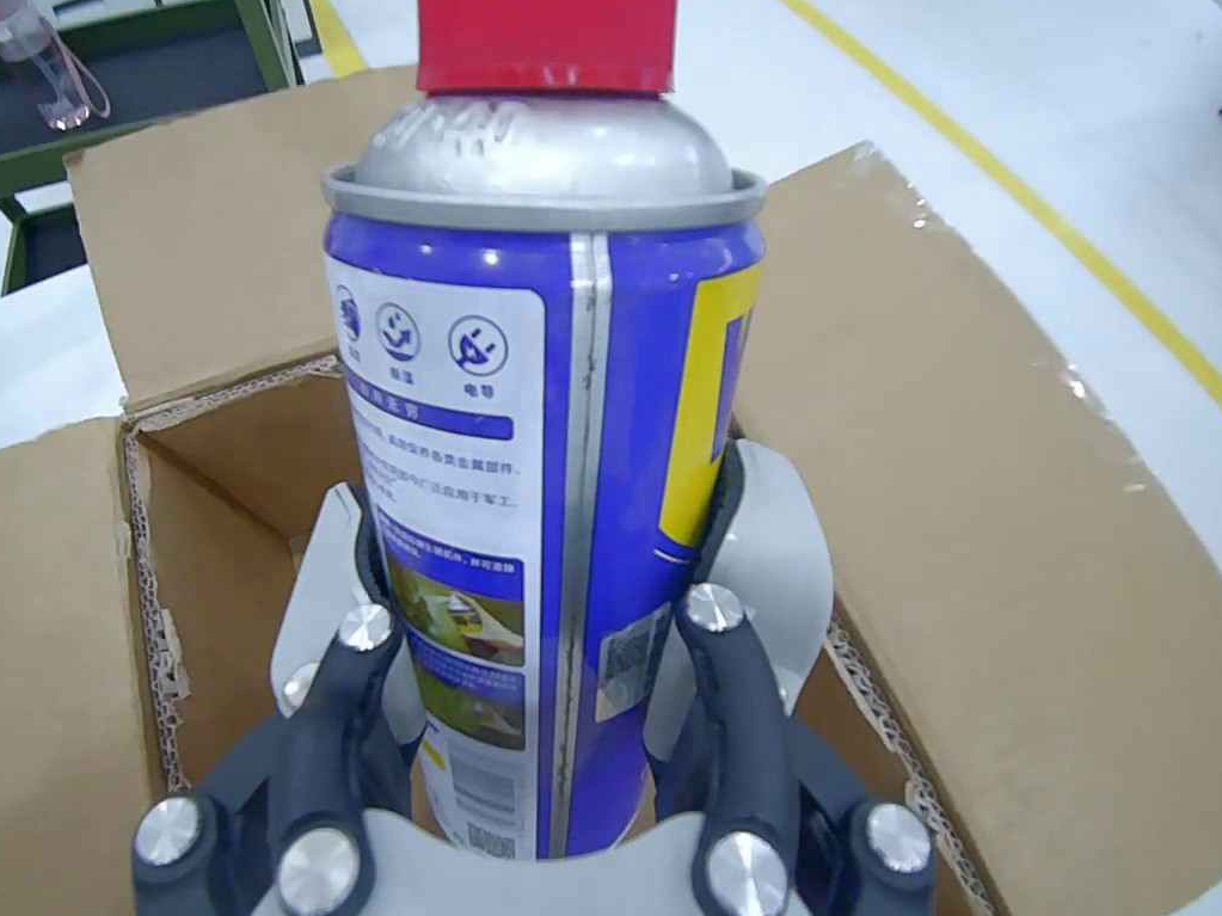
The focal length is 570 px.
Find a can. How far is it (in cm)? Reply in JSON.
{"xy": [544, 275], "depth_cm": 6.4}
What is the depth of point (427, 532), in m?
0.086
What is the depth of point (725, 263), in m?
0.072
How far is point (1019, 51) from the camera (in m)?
1.816
